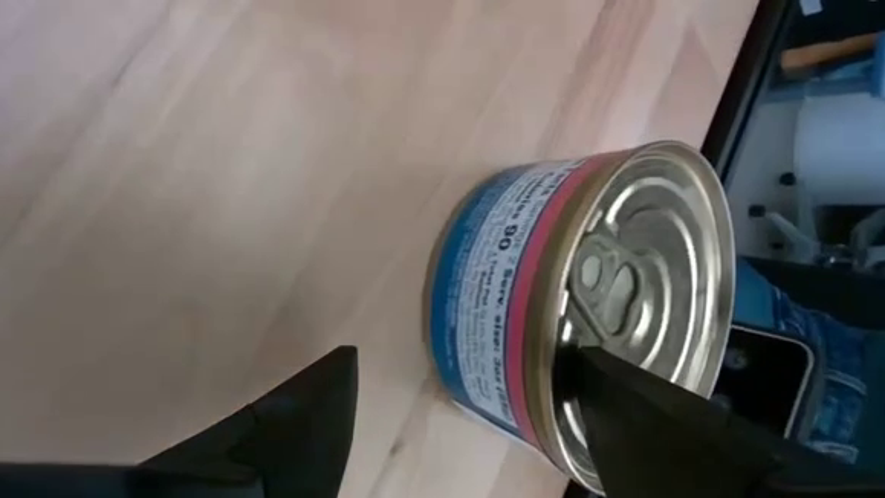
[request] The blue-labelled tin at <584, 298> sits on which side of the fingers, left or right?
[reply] The answer is right.
